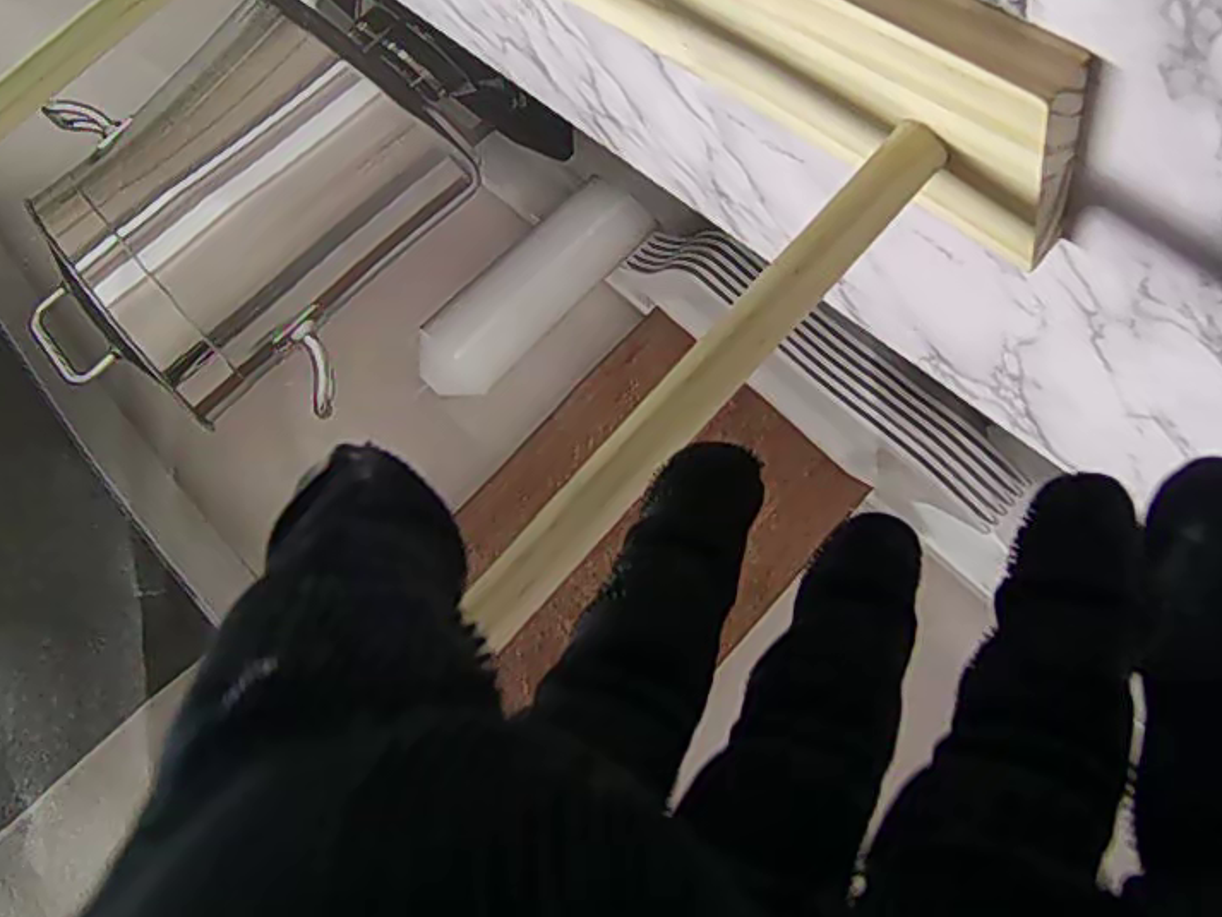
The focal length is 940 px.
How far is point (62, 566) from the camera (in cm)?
52.9
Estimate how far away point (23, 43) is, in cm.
69.1
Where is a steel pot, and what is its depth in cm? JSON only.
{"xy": [281, 170], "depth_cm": 64.5}
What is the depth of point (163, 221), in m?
0.640
